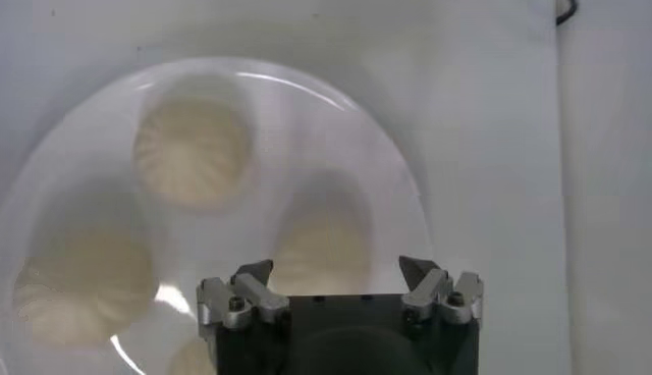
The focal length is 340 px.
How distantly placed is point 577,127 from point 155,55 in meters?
0.41

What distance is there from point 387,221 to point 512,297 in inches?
5.78

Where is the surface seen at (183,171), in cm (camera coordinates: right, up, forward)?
(-11.4, 1.7, 26.5)

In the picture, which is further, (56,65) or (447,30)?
(447,30)

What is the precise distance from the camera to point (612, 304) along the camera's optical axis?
32.2 cm

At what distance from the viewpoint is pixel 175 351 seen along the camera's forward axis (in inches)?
10.33

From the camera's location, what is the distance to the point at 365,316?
15.2cm

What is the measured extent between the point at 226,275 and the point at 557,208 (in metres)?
0.32

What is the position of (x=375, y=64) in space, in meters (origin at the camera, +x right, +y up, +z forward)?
(0.044, 0.119, 0.309)

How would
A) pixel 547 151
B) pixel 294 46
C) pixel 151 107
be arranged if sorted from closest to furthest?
pixel 151 107 < pixel 294 46 < pixel 547 151

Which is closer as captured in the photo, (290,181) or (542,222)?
(290,181)

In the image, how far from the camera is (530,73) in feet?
1.10

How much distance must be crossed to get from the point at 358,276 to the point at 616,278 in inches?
10.19

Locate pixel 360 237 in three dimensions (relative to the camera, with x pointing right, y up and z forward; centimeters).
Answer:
(2.7, -3.8, 28.8)

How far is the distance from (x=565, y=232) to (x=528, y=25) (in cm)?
21.2

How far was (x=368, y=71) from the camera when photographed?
1.008 ft

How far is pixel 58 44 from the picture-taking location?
267 mm

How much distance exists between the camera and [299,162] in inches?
11.19

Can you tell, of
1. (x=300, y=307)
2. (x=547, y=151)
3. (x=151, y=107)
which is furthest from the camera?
(x=547, y=151)

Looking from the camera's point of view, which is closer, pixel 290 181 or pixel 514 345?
pixel 290 181

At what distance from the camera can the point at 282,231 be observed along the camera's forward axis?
0.28 m

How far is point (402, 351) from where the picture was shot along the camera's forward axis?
0.13m

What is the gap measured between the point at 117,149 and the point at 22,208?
0.07 metres
